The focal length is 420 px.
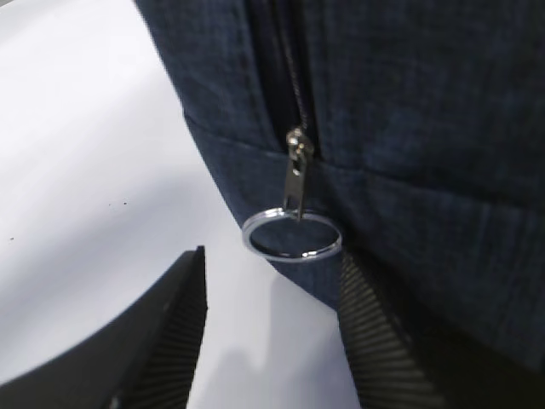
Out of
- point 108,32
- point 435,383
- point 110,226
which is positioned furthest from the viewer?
point 108,32

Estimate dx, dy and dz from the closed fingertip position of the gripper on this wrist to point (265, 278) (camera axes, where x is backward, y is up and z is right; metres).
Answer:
(-0.056, -0.012, -0.003)

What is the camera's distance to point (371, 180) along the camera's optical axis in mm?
85

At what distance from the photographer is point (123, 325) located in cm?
8.0

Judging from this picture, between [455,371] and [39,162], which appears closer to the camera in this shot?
[455,371]

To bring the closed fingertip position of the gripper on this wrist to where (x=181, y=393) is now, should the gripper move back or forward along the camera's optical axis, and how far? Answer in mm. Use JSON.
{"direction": "back", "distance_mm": 25}

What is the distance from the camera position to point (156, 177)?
9.50 inches

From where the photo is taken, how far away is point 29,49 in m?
0.436

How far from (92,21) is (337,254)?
436 mm

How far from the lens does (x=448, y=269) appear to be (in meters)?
0.091

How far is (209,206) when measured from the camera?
0.215 meters

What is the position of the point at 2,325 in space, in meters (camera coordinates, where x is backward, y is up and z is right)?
(-0.194, -0.063, -0.126)

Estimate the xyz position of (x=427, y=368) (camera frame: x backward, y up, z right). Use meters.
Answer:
(-0.065, -0.028, 0.024)

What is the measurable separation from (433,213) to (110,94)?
301 mm

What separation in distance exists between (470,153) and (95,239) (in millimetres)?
196

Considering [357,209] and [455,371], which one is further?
[357,209]

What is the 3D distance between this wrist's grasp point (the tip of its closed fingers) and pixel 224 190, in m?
0.029

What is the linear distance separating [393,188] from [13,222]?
238 millimetres

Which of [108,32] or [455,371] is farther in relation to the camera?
[108,32]

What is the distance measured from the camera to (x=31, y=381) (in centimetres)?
6.2

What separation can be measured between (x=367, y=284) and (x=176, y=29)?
68mm

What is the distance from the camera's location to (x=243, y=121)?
3.72 inches

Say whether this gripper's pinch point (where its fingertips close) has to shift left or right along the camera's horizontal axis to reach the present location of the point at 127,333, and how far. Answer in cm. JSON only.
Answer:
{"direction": "left", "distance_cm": 2.6}

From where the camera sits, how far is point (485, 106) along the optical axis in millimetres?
63

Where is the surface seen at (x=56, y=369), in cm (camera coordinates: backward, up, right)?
(-6.6, -2.8, -3.4)

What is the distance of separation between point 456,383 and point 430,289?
0.133 feet

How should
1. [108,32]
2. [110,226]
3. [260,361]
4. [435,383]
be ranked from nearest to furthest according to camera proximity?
[435,383], [260,361], [110,226], [108,32]
